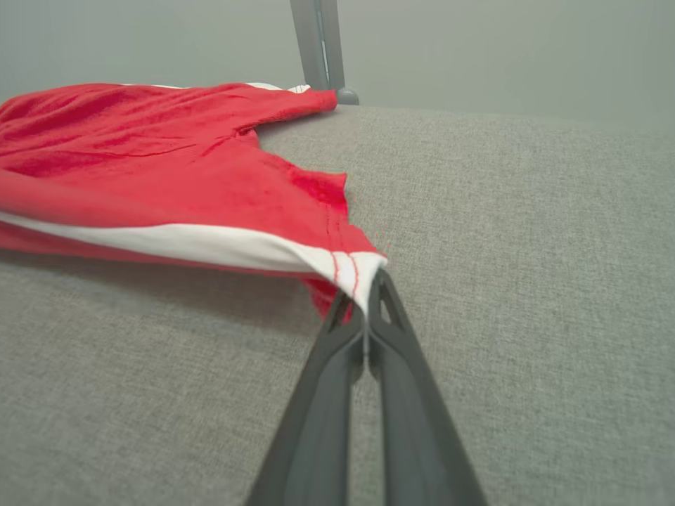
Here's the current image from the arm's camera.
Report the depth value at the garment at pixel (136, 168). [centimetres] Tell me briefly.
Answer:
23.6 centimetres.
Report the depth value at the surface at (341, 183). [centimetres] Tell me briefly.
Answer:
21.0 centimetres.
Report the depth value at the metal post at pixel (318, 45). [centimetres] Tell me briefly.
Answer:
58.3 centimetres.
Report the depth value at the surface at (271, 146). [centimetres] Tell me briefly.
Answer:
26.9 centimetres.
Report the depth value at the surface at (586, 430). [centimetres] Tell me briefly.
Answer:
12.6 centimetres.
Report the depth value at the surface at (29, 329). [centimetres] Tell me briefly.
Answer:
17.5 centimetres.
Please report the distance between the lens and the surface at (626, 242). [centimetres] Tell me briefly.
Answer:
Maybe 18.2 centimetres.
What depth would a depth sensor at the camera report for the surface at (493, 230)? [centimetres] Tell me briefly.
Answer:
Its depth is about 19.4 centimetres.
